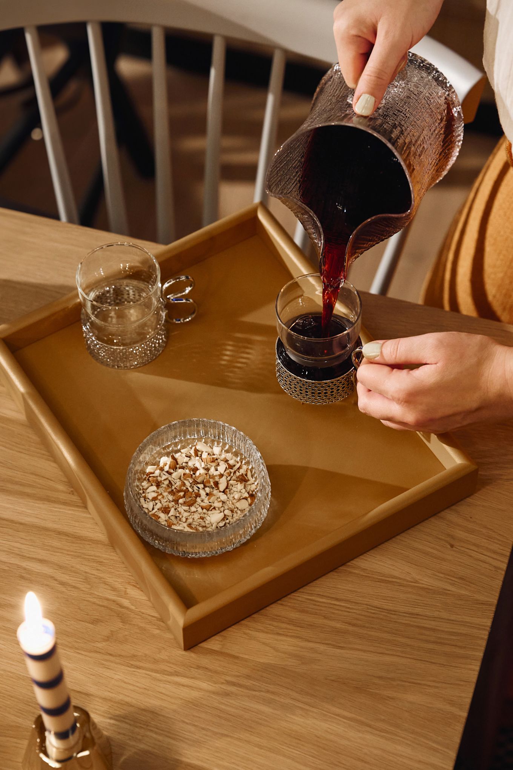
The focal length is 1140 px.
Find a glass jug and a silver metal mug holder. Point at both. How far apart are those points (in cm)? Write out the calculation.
Glass jug: at (367, 157), depth ≈ 93.2 cm
Silver metal mug holder: at (318, 386), depth ≈ 100.7 cm
Offset across the image ≈ 19.1 cm
Depth offset = 100.7 - 93.2 = 7.5 cm
Straight-line distance = √(offset across the image² + depth offset²) = √(19.1² + 7.5²) = 20.5 cm
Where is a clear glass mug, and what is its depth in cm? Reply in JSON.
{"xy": [128, 304], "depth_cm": 105.3}
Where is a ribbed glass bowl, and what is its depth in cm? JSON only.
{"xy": [172, 444], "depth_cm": 98.6}
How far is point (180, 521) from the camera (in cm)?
92.4
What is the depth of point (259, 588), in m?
0.889
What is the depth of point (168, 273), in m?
1.127
